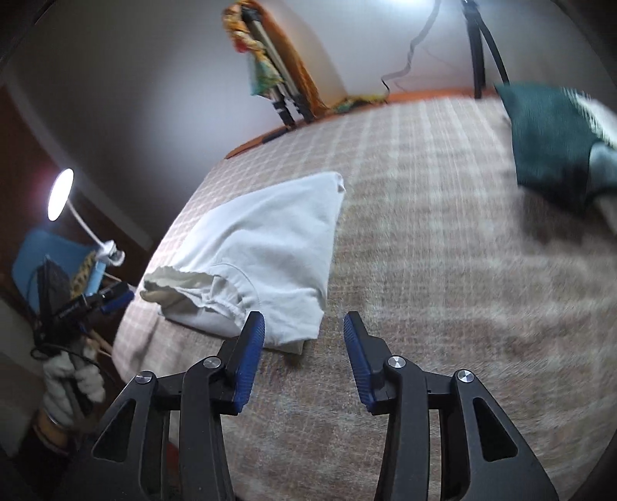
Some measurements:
Query: Using depth, how far is the spot at pixel (x=304, y=206) from the spot at pixel (x=378, y=175)?
A. 35.1 inches B. 16.1 inches C. 7.4 inches D. 3.4 inches
Result: D
Query: If I'm looking through this camera, how far away is the spot at pixel (x=181, y=388)?
A. 4.8 inches B. 2.4 inches
Result: B
Query: distance from camera to the spot at pixel (x=314, y=258)?
A. 1.9 inches B. 7.8 inches C. 3.9 inches
Result: B
Query: i need the depth for the spot at pixel (x=378, y=175)
A. 5.1 inches B. 9.1 inches
Result: B
Query: Range to the spot at pixel (x=168, y=178)?
A. 33.8 inches B. 73.8 inches
Result: A
Query: At what distance from the camera does the spot at pixel (x=304, y=206) appear?
A. 9.2 inches B. 20.1 inches
Result: A
Query: What depth would a depth sensor at the camera report for the spot at pixel (x=256, y=262)?
A. 17.9 inches B. 8.3 inches C. 38.3 inches
Result: B
Query: depth from camera for the spot at pixel (x=187, y=131)
A. 17.4 inches B. 24.7 inches
Result: B
